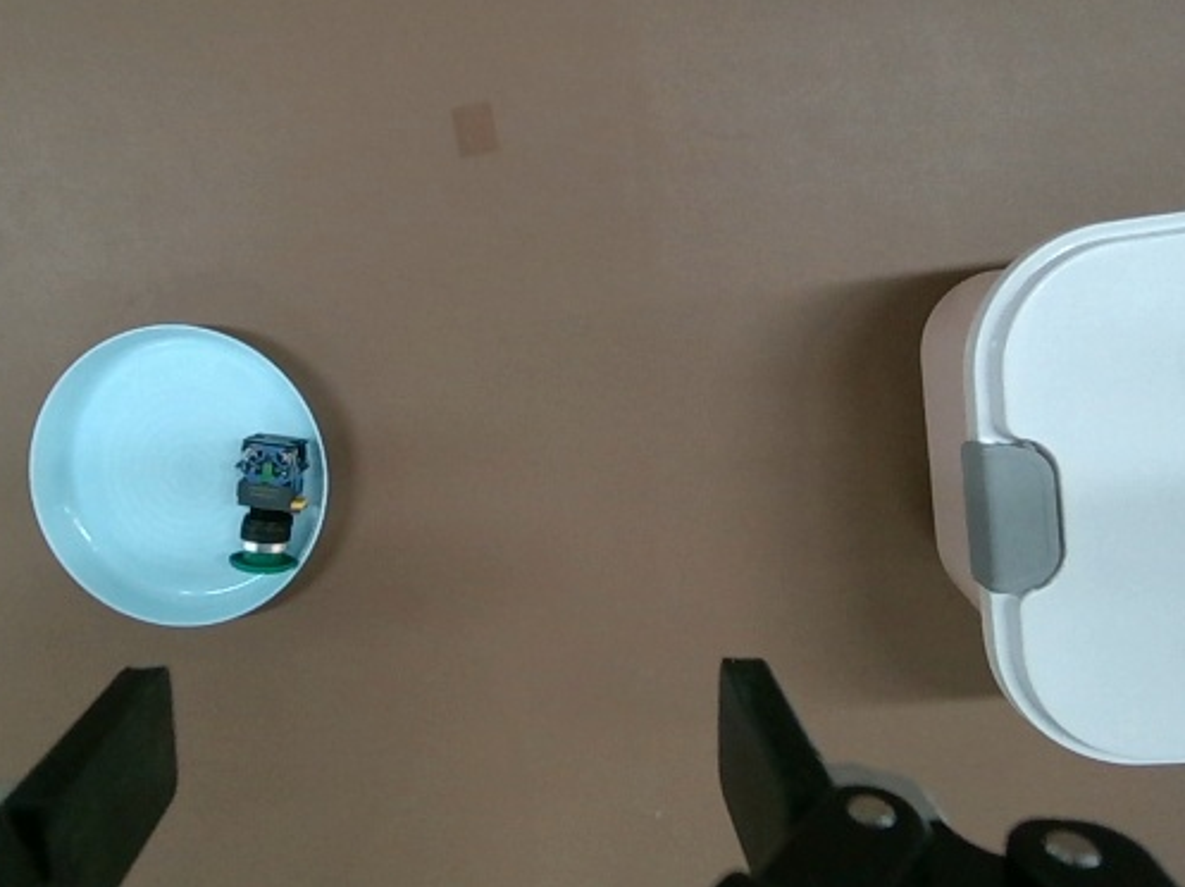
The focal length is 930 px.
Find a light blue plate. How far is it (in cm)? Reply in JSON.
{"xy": [139, 432], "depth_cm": 56.9}
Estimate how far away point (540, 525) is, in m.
0.559
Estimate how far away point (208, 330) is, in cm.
54.4
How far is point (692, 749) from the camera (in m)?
0.563
